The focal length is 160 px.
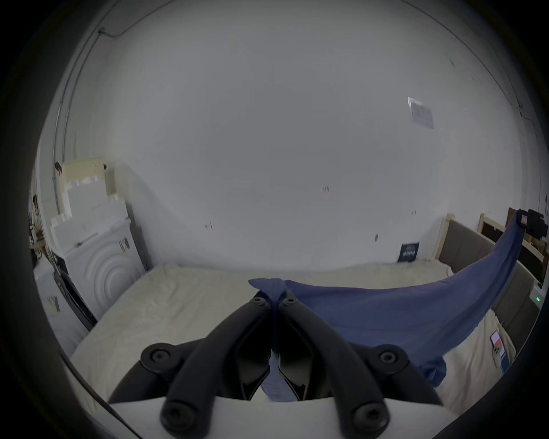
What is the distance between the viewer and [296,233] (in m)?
0.864

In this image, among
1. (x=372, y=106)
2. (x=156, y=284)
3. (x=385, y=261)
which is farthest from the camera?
(x=385, y=261)

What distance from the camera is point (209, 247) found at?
0.937 m

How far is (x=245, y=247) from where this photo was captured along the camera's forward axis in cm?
91.5

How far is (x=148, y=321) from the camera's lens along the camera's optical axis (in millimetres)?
472

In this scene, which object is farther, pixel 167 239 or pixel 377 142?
pixel 167 239

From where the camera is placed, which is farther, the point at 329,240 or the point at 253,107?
the point at 329,240

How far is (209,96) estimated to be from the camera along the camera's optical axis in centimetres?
65.7

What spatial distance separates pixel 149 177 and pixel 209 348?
3.793 feet

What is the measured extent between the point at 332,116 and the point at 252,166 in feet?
1.559

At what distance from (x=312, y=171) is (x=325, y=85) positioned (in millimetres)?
475

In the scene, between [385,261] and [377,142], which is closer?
[377,142]

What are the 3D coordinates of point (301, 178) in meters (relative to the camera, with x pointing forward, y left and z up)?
(0.771, -0.131, 0.203)

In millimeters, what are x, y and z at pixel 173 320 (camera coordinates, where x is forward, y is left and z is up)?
(509, 427, -425)

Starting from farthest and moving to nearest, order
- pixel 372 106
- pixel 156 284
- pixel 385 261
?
pixel 385 261 → pixel 156 284 → pixel 372 106

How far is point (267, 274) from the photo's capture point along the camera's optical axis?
88.8 cm

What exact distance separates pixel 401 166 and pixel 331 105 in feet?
1.648

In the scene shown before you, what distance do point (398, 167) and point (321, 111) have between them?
517 millimetres

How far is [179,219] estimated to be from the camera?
899 millimetres

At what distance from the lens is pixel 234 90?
2.113 feet

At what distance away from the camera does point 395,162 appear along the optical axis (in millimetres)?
690

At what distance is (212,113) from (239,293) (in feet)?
3.024

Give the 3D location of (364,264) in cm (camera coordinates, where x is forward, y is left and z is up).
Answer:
(88.4, -55.2, -27.4)
